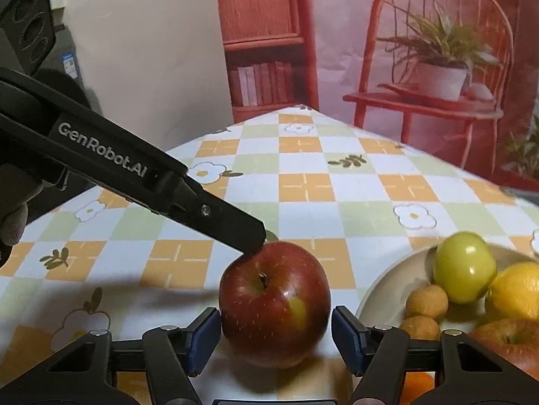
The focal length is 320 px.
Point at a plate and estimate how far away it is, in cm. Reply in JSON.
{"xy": [375, 294], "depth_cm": 18.5}
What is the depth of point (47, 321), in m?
0.209
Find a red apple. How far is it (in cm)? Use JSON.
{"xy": [275, 306], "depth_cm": 12.3}
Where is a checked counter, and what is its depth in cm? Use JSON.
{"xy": [311, 187], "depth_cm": 33.0}
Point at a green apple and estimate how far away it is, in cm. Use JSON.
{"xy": [464, 265], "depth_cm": 17.0}
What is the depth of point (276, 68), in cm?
67.6
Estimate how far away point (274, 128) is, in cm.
46.8
